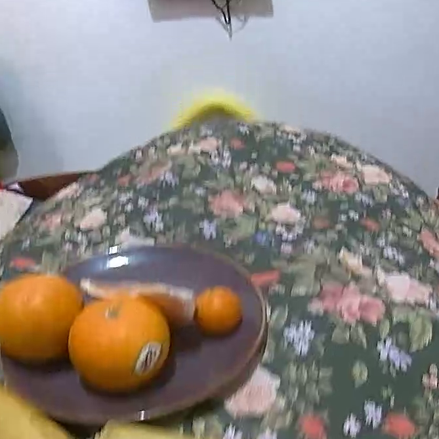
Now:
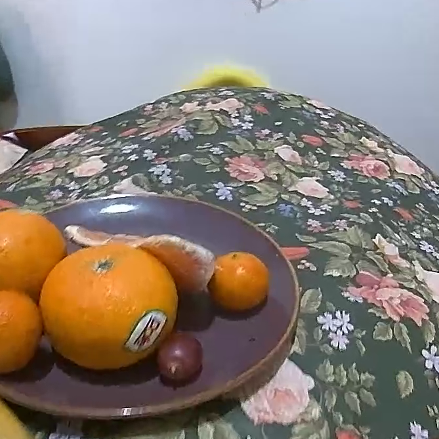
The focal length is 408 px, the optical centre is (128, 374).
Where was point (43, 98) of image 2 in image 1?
[39, 145]
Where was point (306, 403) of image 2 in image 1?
[274, 397]
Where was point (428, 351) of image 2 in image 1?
[383, 344]
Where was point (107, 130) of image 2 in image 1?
[104, 179]
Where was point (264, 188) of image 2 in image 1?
[244, 221]
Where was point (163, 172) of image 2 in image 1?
[155, 219]
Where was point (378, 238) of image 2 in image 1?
[343, 253]
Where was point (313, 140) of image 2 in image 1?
[286, 167]
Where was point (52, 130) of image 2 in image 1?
[54, 179]
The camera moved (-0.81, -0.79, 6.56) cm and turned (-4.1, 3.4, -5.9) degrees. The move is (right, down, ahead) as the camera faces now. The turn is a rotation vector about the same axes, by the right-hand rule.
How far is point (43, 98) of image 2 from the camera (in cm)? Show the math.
In image 1: (39, 145)
Lens distortion: too large to triangulate
Depth by eye ≈ 134.7 cm
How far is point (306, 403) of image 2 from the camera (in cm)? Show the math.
In image 1: (274, 397)
Lens distortion: too large to triangulate
Depth by eye ≈ 17.1 cm
